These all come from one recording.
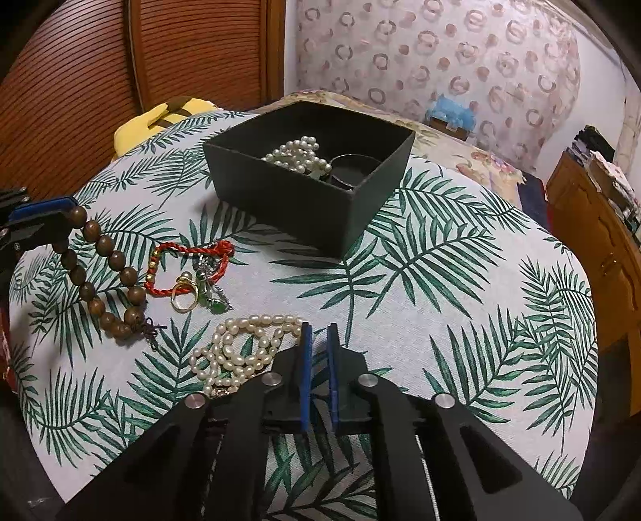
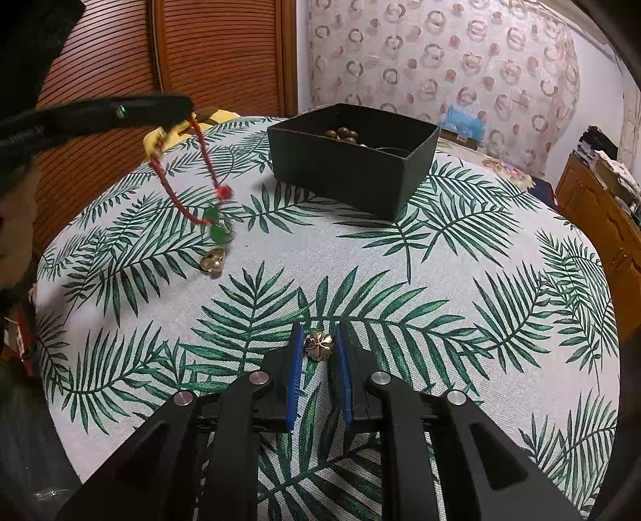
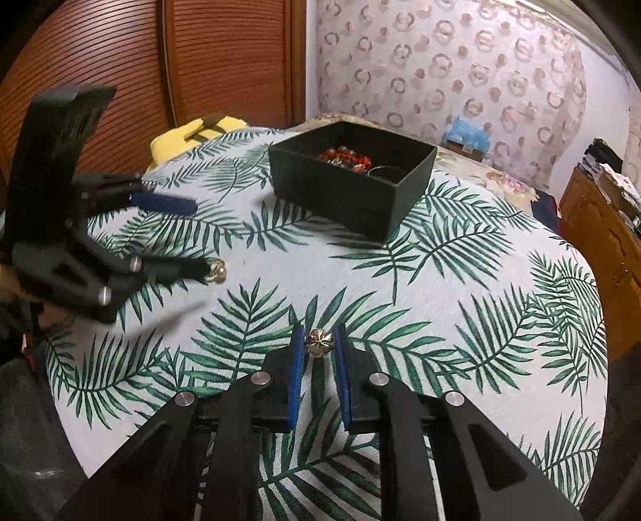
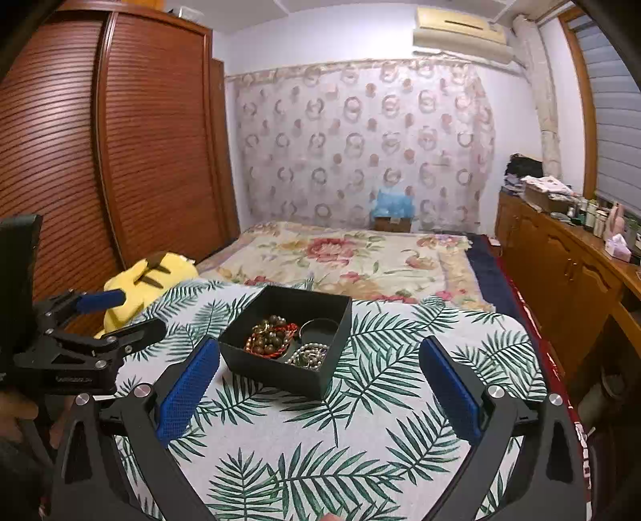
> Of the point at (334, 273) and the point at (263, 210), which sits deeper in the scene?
the point at (263, 210)
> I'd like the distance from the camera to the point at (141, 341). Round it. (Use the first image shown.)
12cm
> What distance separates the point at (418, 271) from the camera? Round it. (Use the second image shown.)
16cm
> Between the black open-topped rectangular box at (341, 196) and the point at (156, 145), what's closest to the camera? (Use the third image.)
the black open-topped rectangular box at (341, 196)
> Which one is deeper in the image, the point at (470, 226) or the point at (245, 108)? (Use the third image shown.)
the point at (245, 108)
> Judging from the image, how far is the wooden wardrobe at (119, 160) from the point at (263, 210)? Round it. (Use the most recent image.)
171cm
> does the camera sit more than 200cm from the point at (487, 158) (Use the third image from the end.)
no
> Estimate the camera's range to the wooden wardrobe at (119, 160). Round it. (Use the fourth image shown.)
66cm
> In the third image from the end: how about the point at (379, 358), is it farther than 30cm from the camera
no
